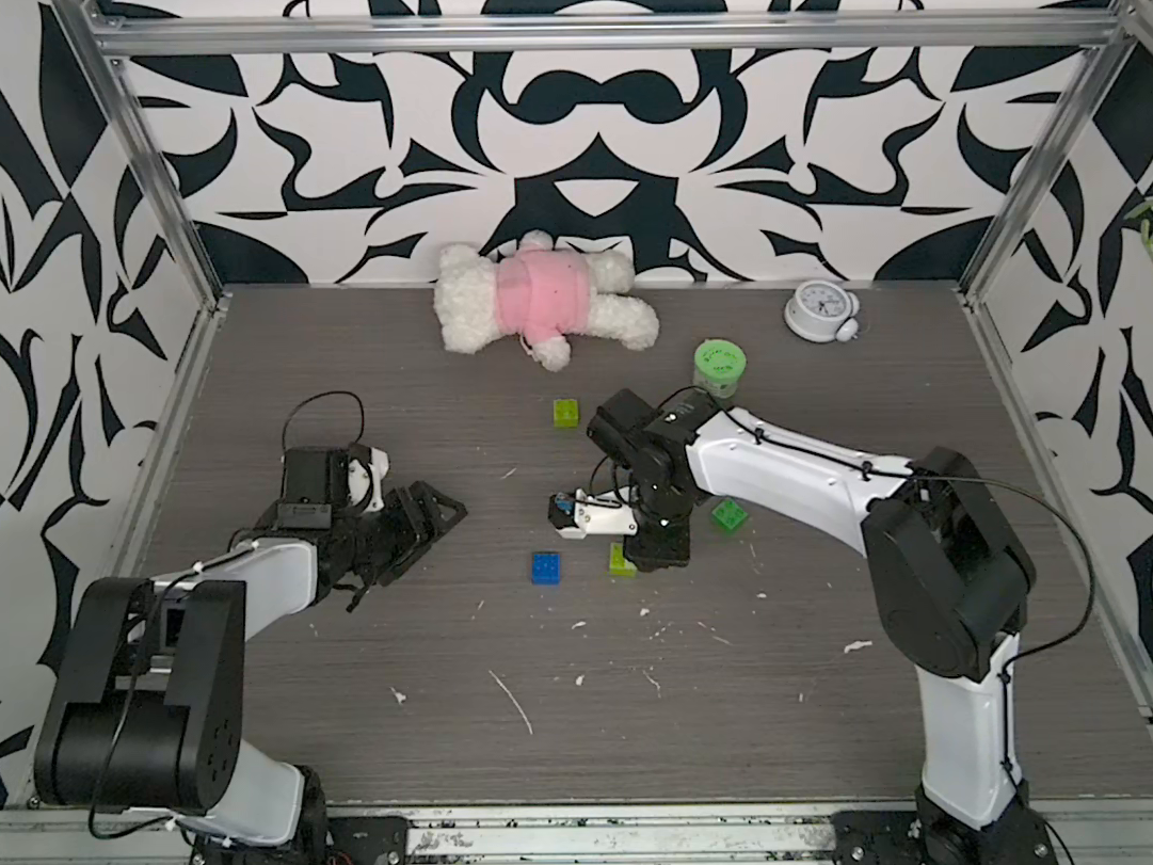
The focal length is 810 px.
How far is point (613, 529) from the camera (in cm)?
83.3
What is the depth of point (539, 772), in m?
0.811
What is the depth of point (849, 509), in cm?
55.2
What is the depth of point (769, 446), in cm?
62.9
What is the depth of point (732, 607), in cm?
91.4
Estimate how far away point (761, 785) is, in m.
0.797
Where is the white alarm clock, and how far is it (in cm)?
(816, 309), 115.9 cm
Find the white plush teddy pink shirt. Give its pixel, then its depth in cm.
(544, 297), 109.6 cm
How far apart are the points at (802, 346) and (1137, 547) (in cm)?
45.9
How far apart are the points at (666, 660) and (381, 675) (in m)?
0.309
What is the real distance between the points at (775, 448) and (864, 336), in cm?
60.6
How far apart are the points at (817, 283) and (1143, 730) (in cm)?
64.8
